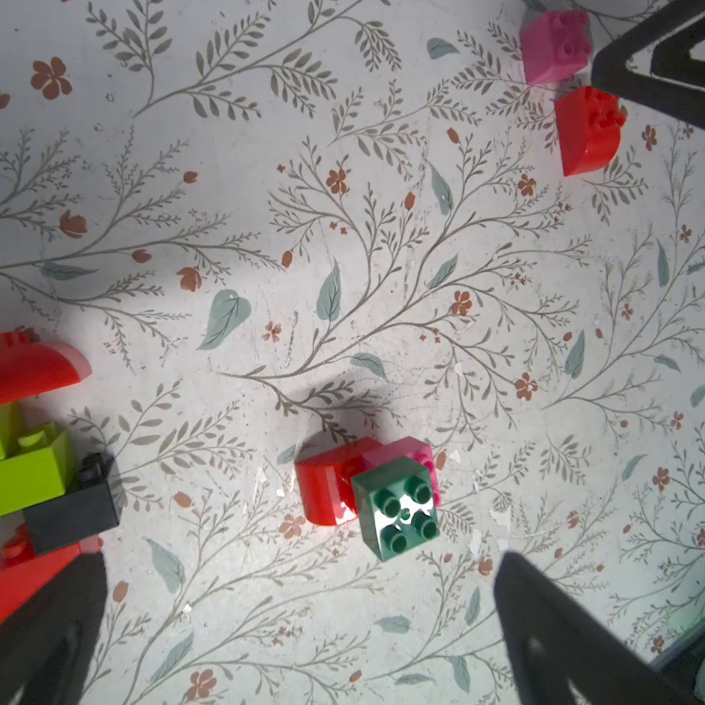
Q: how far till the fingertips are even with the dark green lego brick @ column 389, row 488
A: About 69mm.
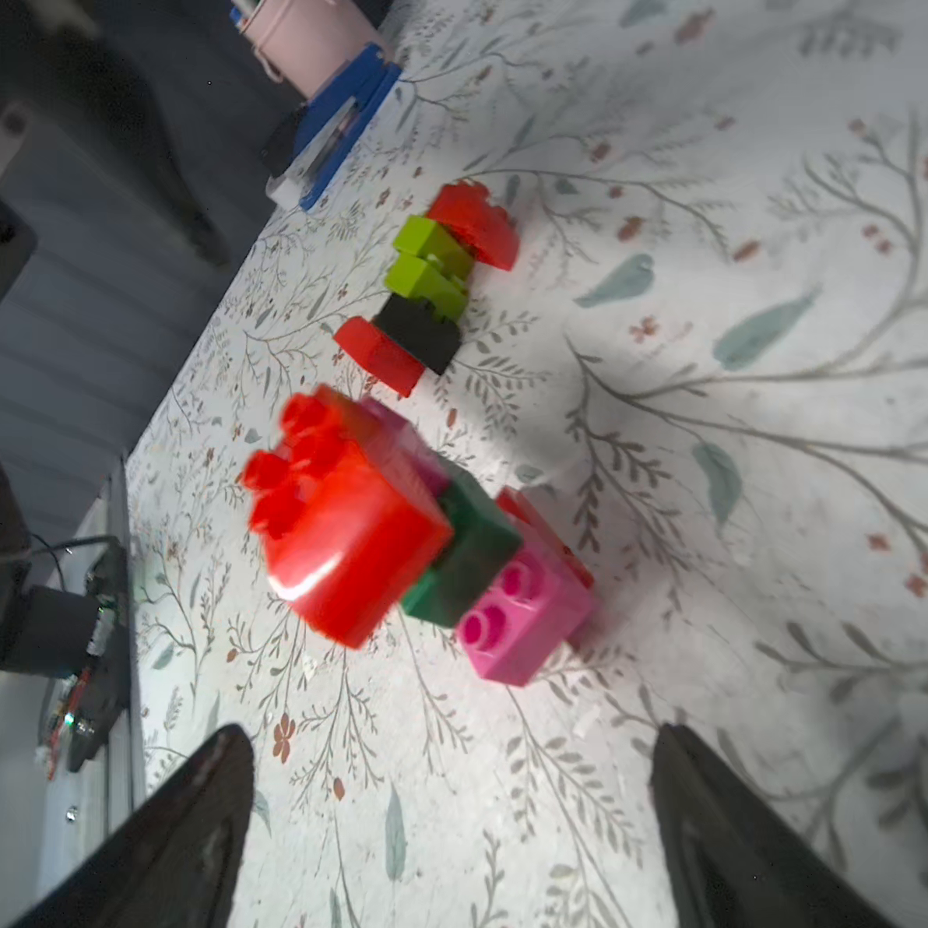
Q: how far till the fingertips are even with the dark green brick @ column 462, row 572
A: About 42mm.
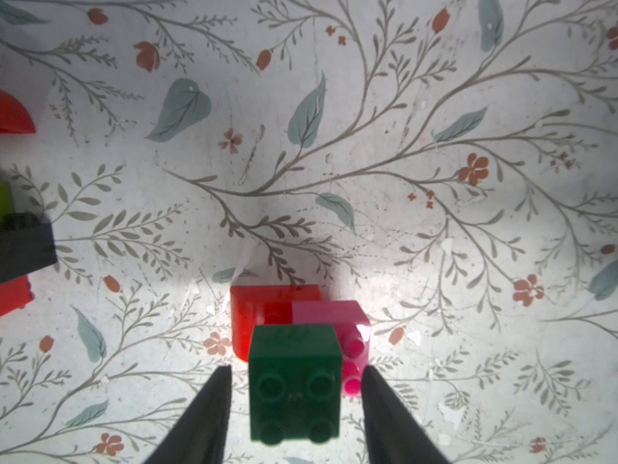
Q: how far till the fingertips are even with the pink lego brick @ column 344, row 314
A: About 20mm.
